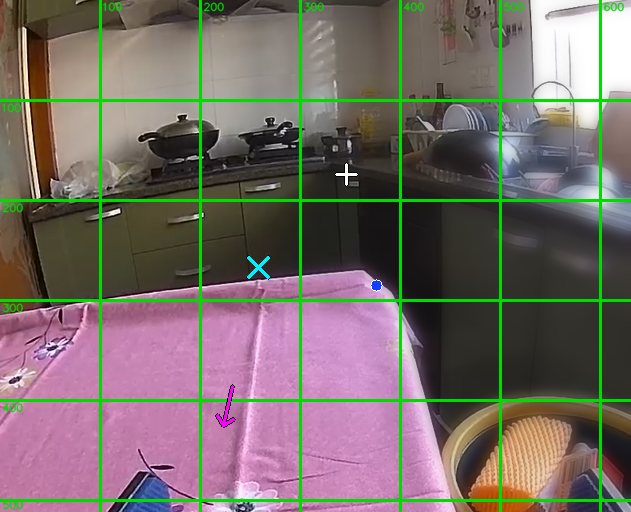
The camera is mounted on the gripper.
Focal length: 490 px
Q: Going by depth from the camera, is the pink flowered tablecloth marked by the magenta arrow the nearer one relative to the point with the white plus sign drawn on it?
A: Yes
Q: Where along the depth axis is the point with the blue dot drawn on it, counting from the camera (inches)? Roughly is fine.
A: Around 26 inches
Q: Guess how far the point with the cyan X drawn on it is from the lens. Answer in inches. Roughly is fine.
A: Around 81 inches
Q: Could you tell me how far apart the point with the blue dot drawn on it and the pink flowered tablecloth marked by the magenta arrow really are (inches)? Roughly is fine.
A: Around 13 inches
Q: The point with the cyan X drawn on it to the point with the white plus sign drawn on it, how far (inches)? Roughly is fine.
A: Around 21 inches
